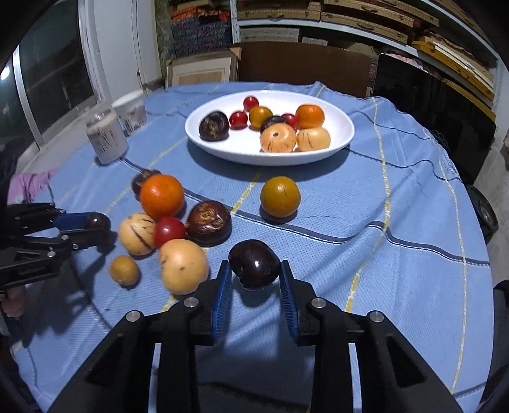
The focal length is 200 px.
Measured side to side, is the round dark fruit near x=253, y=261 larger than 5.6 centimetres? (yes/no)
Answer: No.
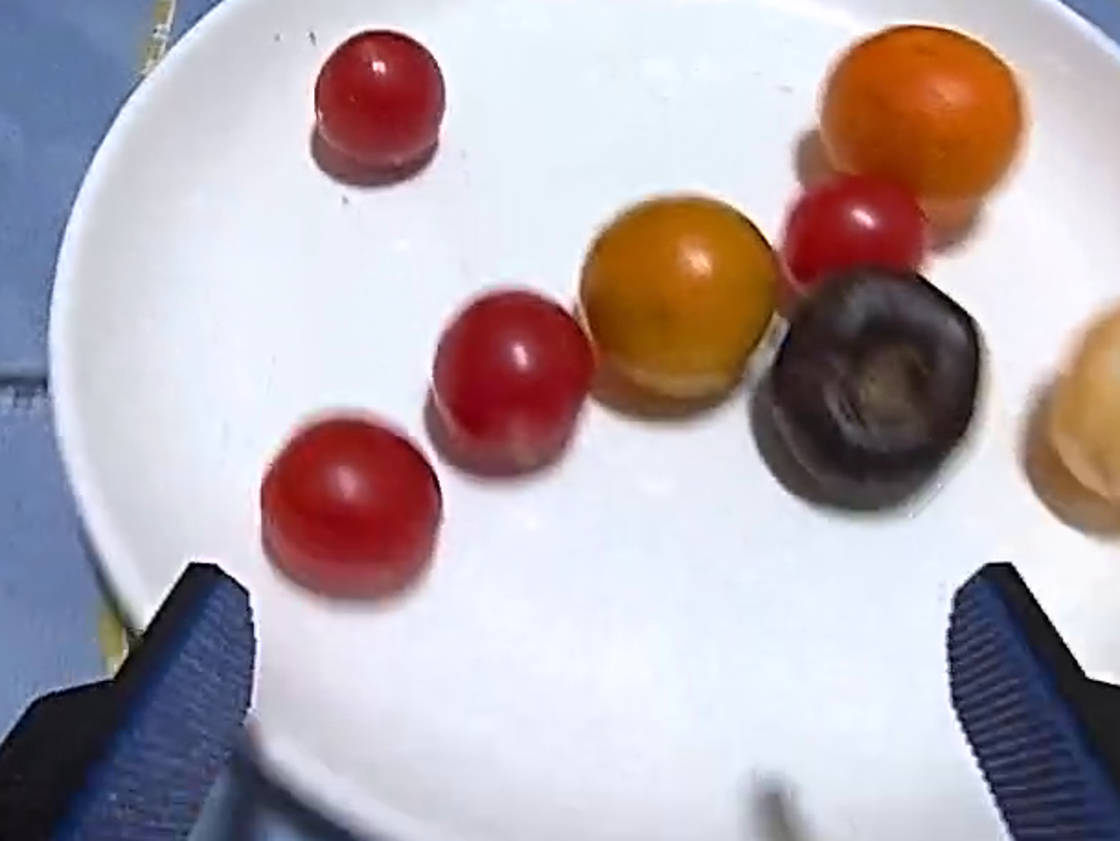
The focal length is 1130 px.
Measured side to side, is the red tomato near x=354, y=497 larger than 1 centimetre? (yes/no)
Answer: Yes.
